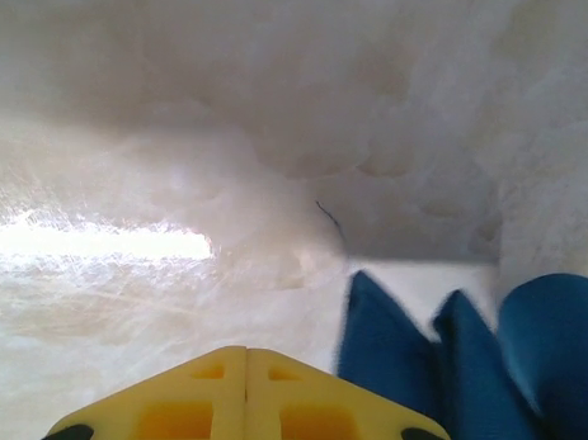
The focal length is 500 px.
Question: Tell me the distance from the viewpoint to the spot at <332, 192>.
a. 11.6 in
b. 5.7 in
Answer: b. 5.7 in

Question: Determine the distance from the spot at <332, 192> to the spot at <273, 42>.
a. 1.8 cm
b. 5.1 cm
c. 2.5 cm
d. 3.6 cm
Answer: b. 5.1 cm

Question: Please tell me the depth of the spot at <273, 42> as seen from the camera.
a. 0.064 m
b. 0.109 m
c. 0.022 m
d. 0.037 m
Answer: b. 0.109 m

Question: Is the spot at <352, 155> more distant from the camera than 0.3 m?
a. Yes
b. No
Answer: b. No

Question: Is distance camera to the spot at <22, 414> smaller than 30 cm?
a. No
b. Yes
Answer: b. Yes

